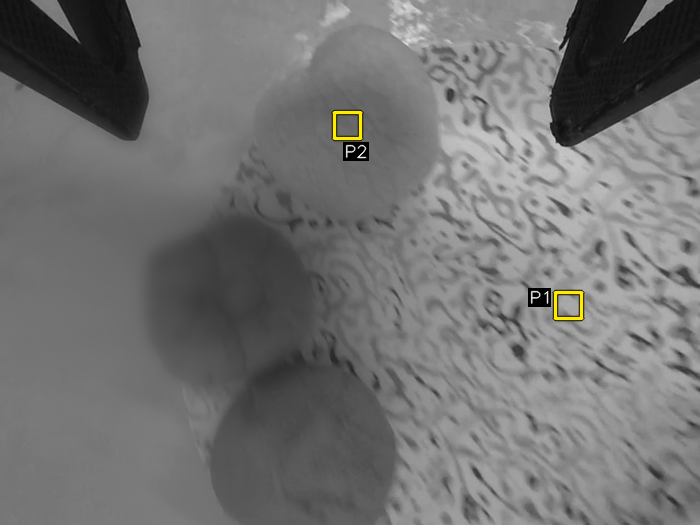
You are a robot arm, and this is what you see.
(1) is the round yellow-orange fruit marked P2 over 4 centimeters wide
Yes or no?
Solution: Yes
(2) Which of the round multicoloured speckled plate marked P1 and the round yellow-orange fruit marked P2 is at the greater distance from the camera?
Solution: round multicoloured speckled plate
